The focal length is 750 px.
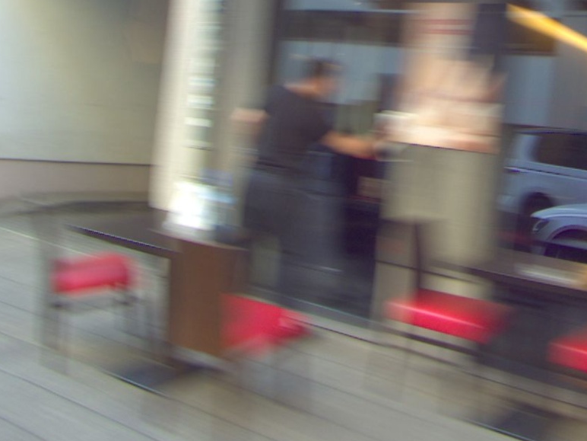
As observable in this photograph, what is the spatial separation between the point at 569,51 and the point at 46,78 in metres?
7.37

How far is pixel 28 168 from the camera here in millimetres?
8783

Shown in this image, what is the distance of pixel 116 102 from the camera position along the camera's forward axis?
9.43 metres

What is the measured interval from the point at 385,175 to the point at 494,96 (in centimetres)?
130

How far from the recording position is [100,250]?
7114 millimetres

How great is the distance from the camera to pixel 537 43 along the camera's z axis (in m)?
9.96

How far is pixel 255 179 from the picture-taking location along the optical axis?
4.69m

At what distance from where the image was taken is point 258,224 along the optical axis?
4686mm

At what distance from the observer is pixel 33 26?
8.53m

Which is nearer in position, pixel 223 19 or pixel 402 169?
pixel 402 169

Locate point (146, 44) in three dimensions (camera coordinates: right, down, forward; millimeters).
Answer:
(-1783, -2099, 9561)

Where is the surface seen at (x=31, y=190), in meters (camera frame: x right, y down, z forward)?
(-2.82, -0.34, 8.87)

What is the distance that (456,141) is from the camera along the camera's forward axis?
4300 millimetres

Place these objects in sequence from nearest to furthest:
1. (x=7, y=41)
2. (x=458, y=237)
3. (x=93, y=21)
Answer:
(x=458, y=237) → (x=7, y=41) → (x=93, y=21)

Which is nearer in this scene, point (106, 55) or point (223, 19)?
point (223, 19)

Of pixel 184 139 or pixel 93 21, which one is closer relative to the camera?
pixel 184 139

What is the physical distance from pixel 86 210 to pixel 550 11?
19.5 feet

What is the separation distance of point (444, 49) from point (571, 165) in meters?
8.06

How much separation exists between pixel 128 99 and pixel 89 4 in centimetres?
118

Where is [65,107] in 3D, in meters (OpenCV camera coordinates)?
(-2.52, -1.24, 8.96)

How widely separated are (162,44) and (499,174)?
647 cm

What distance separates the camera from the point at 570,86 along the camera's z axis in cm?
1106

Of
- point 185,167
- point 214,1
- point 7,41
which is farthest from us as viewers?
point 7,41
